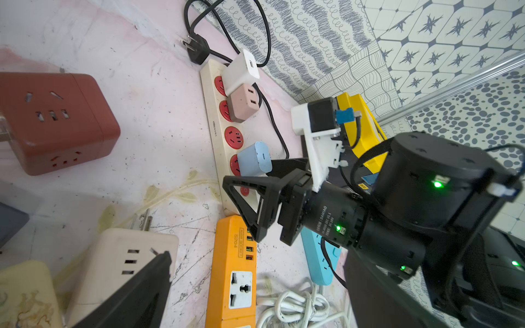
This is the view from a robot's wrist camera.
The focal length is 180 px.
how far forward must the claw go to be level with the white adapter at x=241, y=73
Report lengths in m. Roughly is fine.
0.24 metres forward.

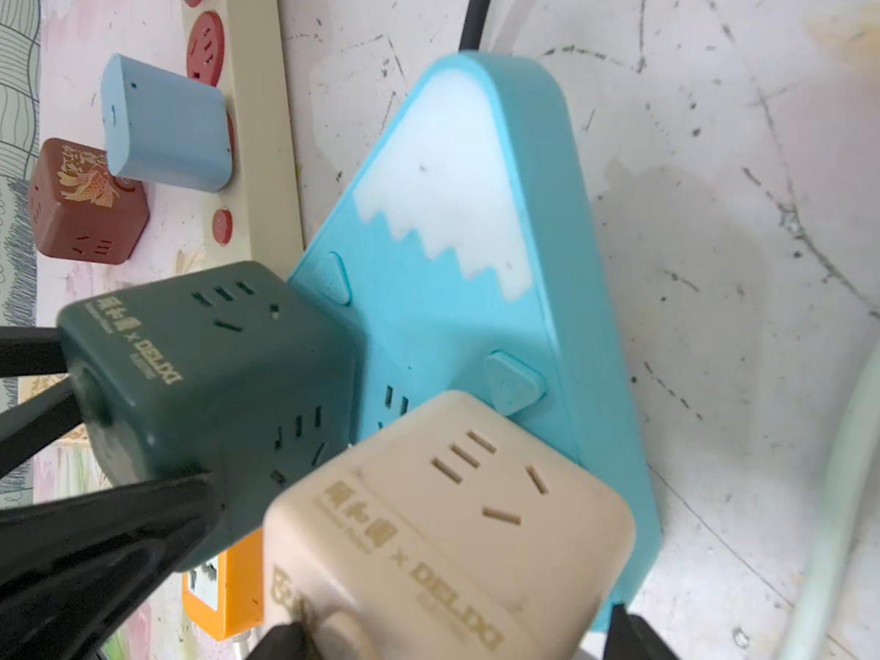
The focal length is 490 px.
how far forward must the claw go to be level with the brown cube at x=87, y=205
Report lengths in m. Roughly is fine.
0.28 metres forward.

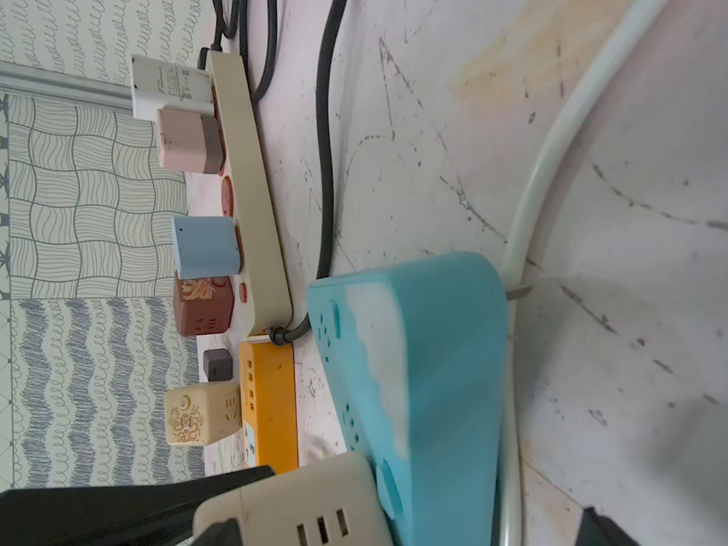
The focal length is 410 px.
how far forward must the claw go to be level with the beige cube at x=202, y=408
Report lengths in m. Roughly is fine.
0.28 metres forward.

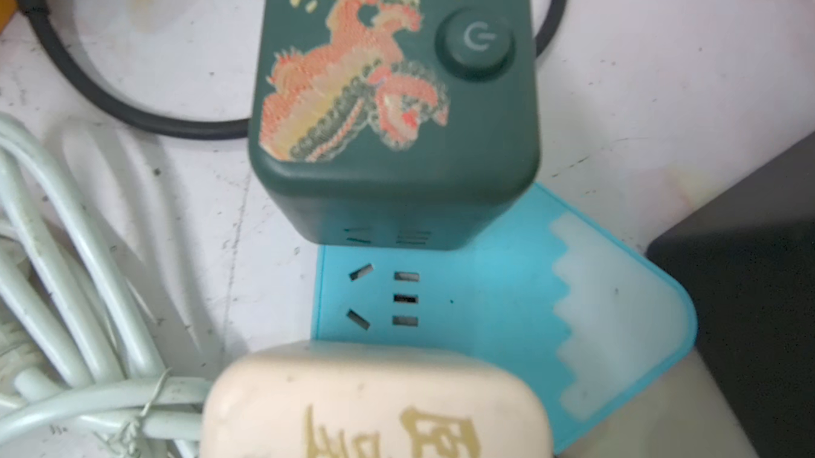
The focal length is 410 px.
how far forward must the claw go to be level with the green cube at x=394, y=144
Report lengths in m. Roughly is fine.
0.01 metres forward.

